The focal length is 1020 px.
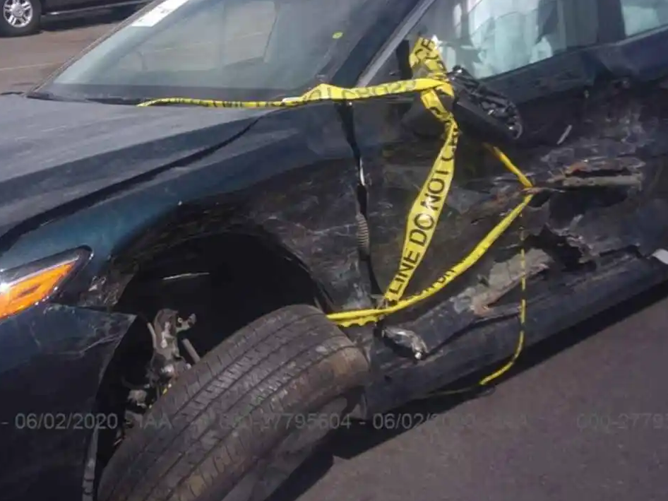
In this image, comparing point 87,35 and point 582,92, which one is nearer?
point 582,92

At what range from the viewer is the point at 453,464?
11.2 feet

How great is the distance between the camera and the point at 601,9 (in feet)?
13.1

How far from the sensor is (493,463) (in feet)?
11.3

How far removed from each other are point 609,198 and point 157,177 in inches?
75.0

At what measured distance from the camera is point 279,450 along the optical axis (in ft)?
9.07

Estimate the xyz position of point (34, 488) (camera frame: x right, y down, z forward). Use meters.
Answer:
(-0.70, 0.56, 2.39)

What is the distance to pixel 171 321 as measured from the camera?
2.83 m

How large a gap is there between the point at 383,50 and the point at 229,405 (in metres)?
1.25

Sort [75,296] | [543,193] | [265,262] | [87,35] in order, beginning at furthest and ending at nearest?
[87,35] > [543,193] > [265,262] > [75,296]

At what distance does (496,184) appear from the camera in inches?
138

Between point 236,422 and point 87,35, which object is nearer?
point 236,422

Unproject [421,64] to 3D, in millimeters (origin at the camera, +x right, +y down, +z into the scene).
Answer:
(273, -586, 3250)

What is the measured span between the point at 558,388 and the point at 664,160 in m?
0.96

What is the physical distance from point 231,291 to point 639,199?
5.76 feet

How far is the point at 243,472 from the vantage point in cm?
266

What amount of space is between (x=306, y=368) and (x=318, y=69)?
3.28ft

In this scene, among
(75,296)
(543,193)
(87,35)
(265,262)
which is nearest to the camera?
(75,296)

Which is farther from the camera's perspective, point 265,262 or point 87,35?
point 87,35

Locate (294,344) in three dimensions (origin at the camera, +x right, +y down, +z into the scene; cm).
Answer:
(-11, 25, 282)

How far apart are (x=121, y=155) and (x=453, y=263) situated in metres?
1.19

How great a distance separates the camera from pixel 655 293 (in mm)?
4760

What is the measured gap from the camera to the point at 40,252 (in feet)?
7.90
